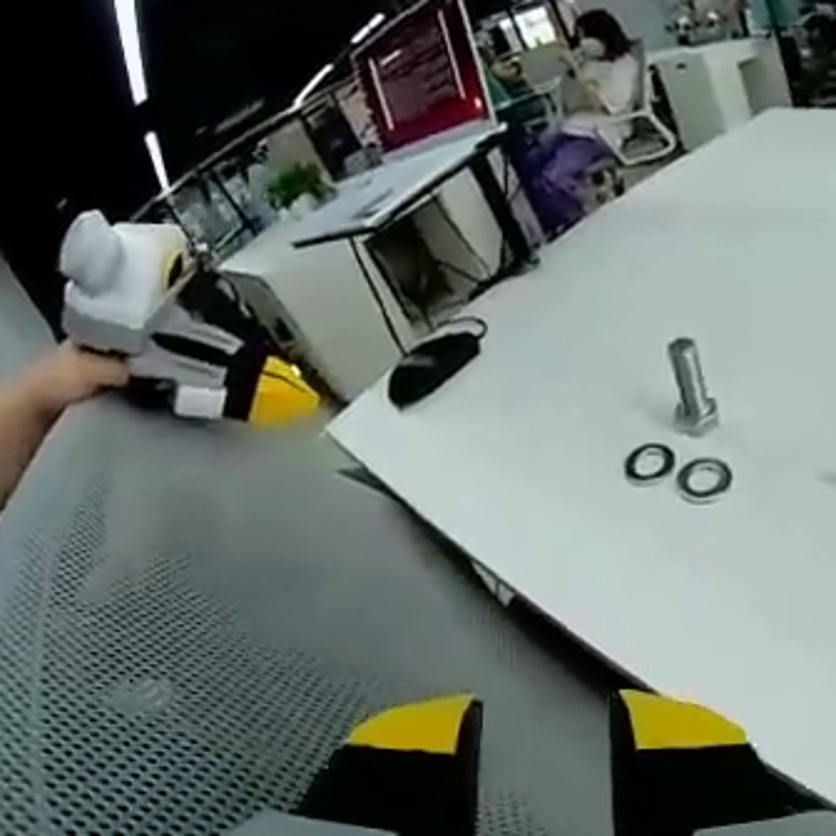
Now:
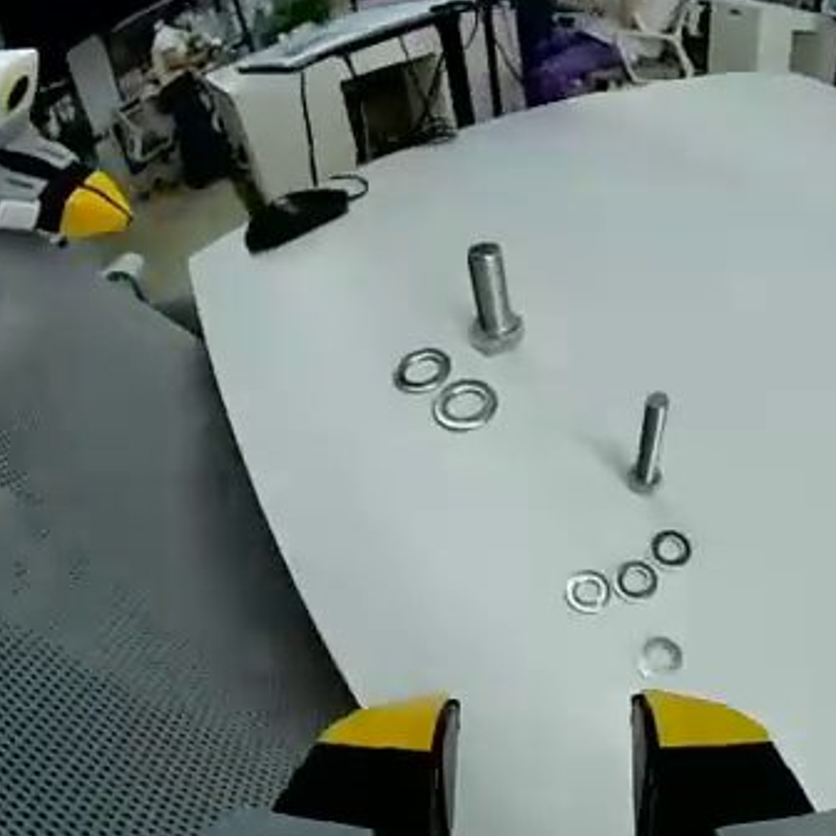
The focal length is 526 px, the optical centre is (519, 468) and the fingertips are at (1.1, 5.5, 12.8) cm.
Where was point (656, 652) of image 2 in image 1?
out of view
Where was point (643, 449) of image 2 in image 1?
out of view
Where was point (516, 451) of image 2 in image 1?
[761, 503]
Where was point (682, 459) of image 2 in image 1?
out of view
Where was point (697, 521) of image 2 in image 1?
out of view
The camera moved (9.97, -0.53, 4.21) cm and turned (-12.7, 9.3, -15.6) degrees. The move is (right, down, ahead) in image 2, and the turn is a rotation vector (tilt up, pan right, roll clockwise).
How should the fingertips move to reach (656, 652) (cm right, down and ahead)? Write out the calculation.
Match in image 1: out of view, so can't triangulate
Depth ≈ 20.6 cm
Right of the camera ≈ 5.7 cm
Down from the camera ≈ 7.7 cm
Offset = (right, down, depth) − fingertips = (5.7, 7.7, 20.6) − (1.1, 5.5, 12.8) = (4.6, 2.2, 7.8) cm
Between the fingers? no
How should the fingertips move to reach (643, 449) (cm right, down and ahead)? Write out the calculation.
Match in image 1: out of view, so can't triangulate
Depth ≈ 23.0 cm
Right of the camera = (x − centre x) × depth ÷ focal length = (643 − 519) × 23.0 ÷ 526 = 5.4 cm
Down from the camera = (y − centre y) × depth ÷ focal length = (449 − 468) × 23.0 ÷ 526 = -0.8 cm
Offset = (right, down, depth) − fingertips = (5.4, -0.8, 23.0) − (1.1, 5.5, 12.8) = (4.3, -6.3, 10.2) cm
Between the fingers? no
